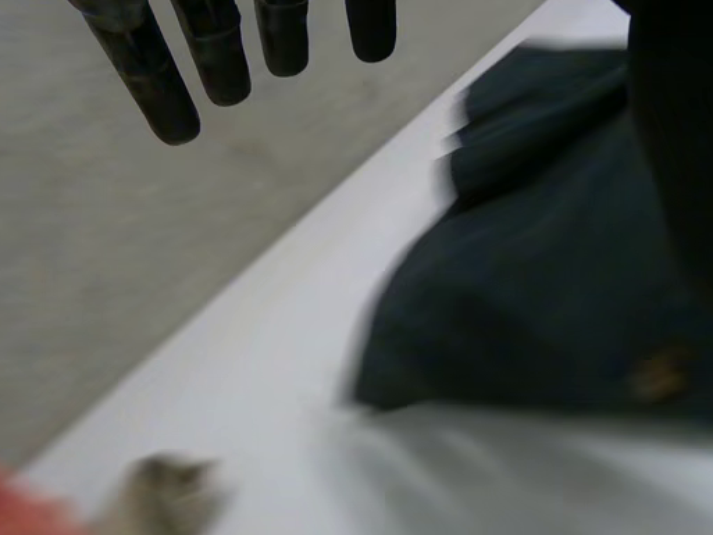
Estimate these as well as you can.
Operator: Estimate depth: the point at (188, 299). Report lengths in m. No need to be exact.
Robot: 0.66
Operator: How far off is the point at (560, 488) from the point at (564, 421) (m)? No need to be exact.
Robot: 0.03
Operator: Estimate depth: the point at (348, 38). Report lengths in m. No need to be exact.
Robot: 0.70
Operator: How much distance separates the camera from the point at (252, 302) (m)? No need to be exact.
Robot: 0.57
